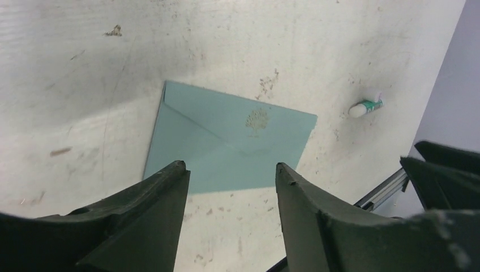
From the camera, how far is the envelope at column 225, row 132? Measure in inches. Answer in a sentence.
Answer:
The envelope at column 225, row 132 has a depth from the camera of 10.0 inches.
Sideways distance, fingertips to the envelope at column 225, row 132? Measure in inches. Answer in a sentence.
Answer:
The TCP must translate sideways to align with the envelope at column 225, row 132, by 0.4 inches to the left.
